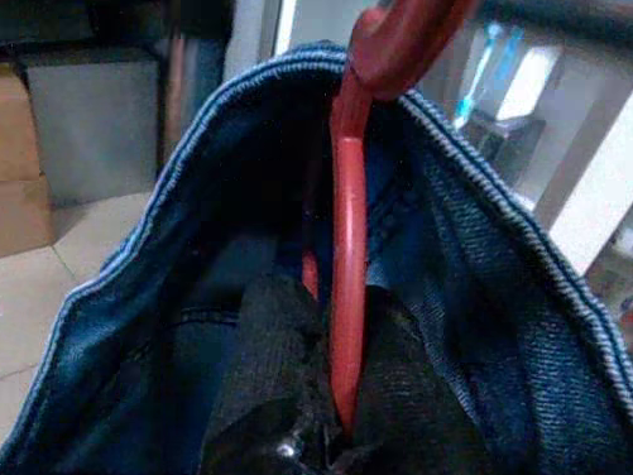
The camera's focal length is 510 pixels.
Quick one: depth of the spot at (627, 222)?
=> 0.648 m.
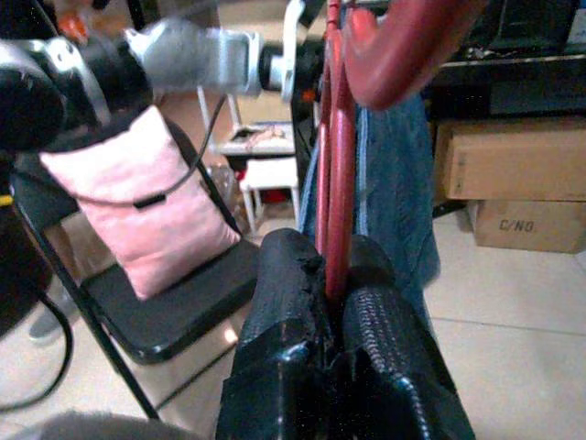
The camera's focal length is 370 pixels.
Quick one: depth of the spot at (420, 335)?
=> 0.061 m.
